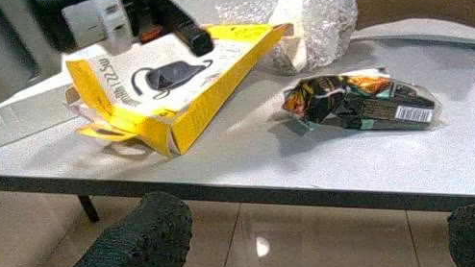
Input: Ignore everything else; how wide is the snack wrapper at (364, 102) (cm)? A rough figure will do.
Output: About 4 cm.
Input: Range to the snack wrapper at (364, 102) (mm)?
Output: About 283 mm.
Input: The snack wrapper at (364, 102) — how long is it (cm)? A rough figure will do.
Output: About 12 cm.
